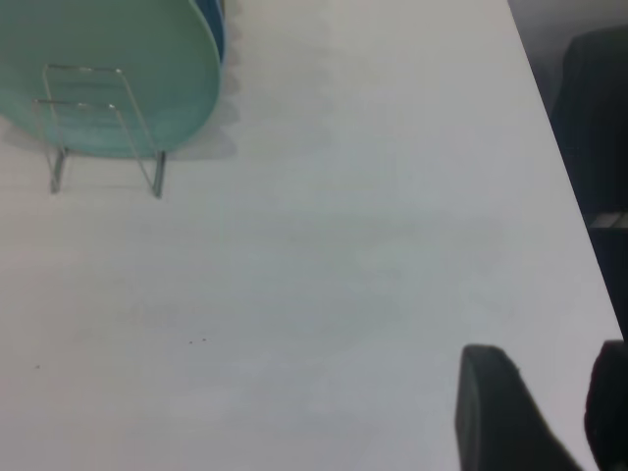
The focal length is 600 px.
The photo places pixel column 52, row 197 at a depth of twenty inches.
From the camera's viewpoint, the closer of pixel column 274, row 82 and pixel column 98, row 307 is pixel column 98, row 307.
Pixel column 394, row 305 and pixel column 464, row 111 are nine inches apart.
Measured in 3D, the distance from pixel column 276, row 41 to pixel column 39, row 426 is seventeen inches.
